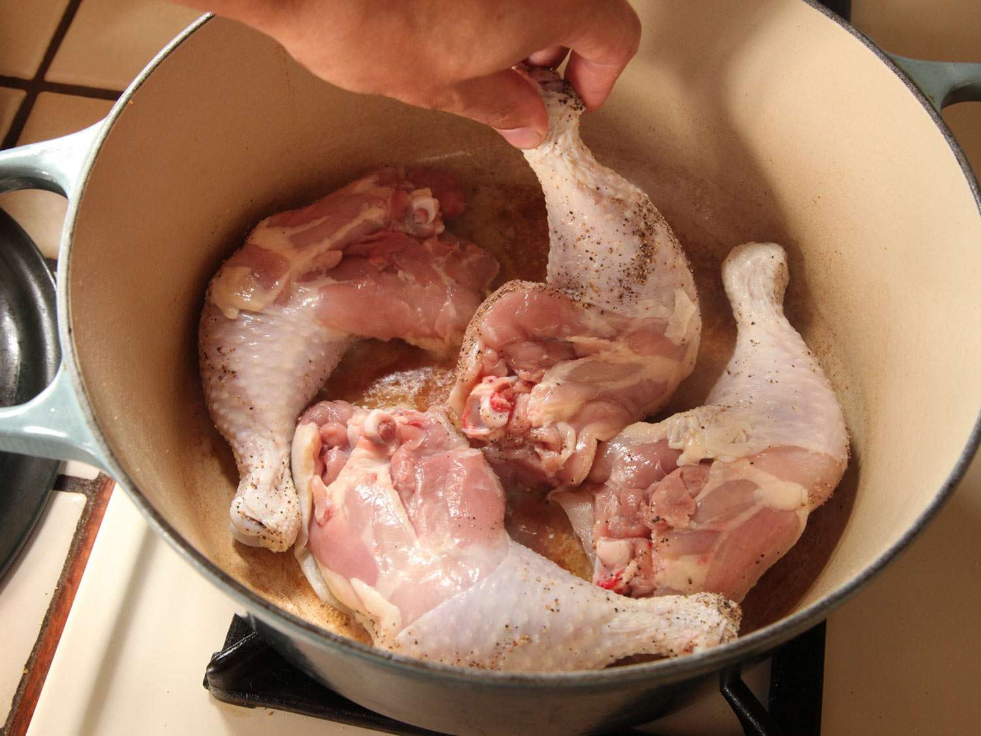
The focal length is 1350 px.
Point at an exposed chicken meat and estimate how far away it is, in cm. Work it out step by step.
Pixel: (457, 555)
Endpoints: (292, 460), (712, 645)
Size in pixels = √((712 - 292)² + (645 - 460)²) = 459 px
True size ≈ 17.0 cm
Distance = focal length · true size / size in pixels = 1350 · 17.0 / 459 = 50.0 cm
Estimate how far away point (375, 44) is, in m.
0.412
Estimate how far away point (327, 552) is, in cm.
51.9
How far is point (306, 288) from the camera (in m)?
0.582
